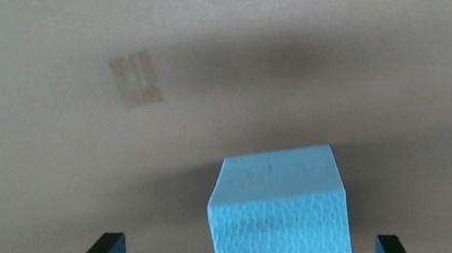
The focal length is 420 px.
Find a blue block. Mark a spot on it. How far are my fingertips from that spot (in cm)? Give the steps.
Where the fingertips would meet: at (252, 243), depth ≈ 16.4 cm
Blue block: at (276, 208), depth ≈ 18.5 cm
Forward = object depth − fingertip depth = 18.5 − 16.4 = 2.1 cm
Right of the fingertips ≈ 1.0 cm
Down from the fingertips ≈ -0.7 cm
Straight-line distance = √(forward² + right² + down²) = √(2.1² + 1.0² + (-0.7)²) = 2.4 cm
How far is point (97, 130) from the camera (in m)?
0.233
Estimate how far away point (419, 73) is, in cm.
22.9
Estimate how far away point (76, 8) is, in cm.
22.1
